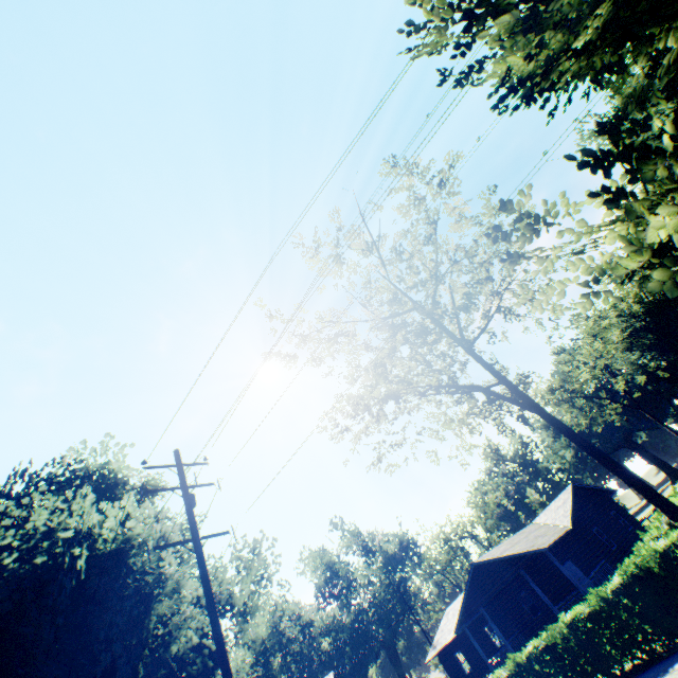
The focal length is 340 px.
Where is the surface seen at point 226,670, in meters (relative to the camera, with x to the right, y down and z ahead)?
(-2.39, 7.01, 7.18)

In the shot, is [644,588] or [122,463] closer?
[644,588]

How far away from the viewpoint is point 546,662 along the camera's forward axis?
14289 mm

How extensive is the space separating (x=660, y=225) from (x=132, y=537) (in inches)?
836

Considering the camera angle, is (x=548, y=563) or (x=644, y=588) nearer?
(x=644, y=588)

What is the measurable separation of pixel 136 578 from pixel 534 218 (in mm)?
21513

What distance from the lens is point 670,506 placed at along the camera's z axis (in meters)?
14.1

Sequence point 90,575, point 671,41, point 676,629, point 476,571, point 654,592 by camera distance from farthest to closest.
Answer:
point 476,571, point 90,575, point 654,592, point 676,629, point 671,41

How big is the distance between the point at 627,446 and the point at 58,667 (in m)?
97.8

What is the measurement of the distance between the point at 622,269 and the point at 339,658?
10377cm

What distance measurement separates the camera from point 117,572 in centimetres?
1552

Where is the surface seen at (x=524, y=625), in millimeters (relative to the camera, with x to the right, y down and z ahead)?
(14988, 23101, 27328)

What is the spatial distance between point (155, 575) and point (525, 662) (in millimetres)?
17520

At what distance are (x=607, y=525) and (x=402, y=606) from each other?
232 ft

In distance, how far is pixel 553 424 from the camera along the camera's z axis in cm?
1728

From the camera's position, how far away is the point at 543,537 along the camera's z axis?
24125 mm

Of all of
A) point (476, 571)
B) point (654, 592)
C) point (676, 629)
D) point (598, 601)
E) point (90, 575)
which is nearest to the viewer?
point (676, 629)

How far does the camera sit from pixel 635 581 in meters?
12.2

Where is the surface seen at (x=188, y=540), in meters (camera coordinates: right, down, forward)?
(-4.09, 5.47, 9.19)

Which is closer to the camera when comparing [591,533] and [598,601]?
[598,601]

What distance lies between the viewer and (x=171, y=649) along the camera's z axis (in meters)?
16.0

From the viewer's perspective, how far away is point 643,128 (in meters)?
1.38

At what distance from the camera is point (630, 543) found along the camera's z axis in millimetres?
26500
